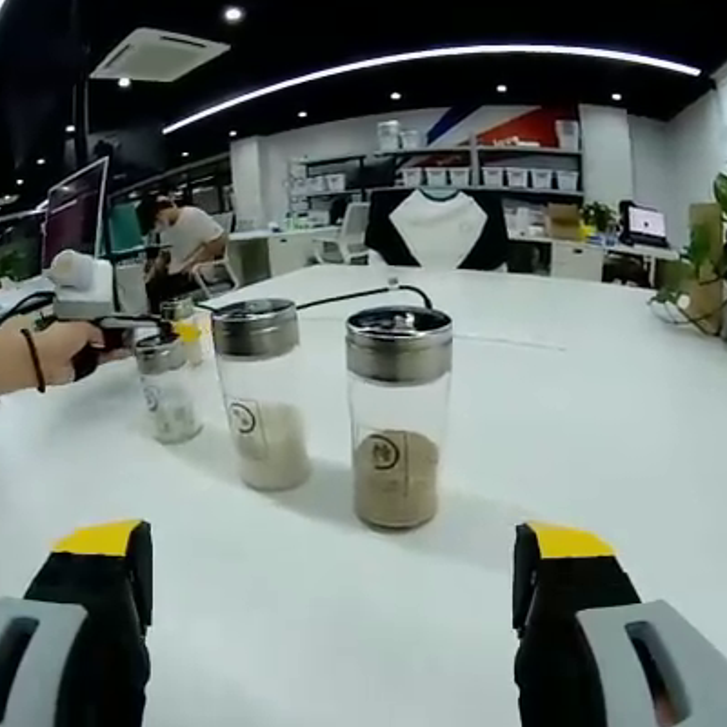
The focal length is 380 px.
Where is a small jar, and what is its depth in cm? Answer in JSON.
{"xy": [398, 348], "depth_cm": 16.8}
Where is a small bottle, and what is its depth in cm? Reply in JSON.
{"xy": [160, 355], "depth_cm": 28.4}
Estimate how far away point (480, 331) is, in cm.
53.1
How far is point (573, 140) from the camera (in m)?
3.501
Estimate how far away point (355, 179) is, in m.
3.706
